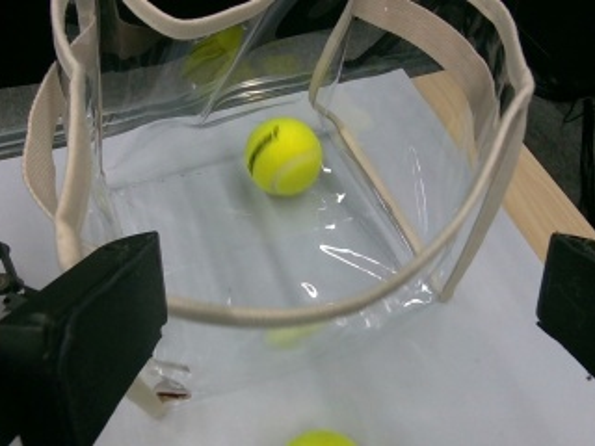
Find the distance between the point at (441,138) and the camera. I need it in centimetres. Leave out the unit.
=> 44.0
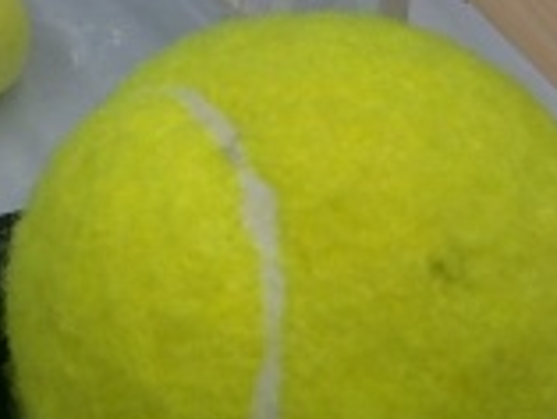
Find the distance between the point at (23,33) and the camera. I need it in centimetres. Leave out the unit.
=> 31.1
